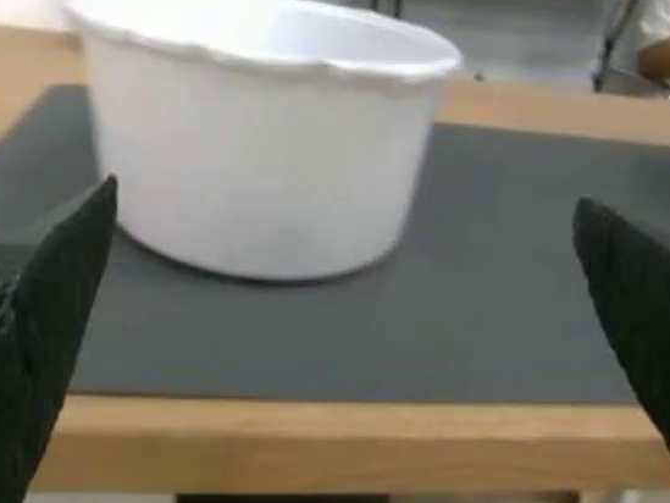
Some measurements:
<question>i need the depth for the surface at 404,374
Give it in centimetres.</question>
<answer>I'd say 28.9 cm.</answer>
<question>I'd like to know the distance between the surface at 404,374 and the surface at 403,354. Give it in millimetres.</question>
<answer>Roughly 13 mm in a straight line.</answer>
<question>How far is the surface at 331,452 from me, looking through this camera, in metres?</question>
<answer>Approximately 0.264 m.</answer>
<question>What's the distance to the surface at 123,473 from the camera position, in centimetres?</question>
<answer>Maybe 25.0 cm.</answer>
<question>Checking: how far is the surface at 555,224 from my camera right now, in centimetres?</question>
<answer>Close to 46.6 cm.</answer>
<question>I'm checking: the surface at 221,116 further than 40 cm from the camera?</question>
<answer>no</answer>
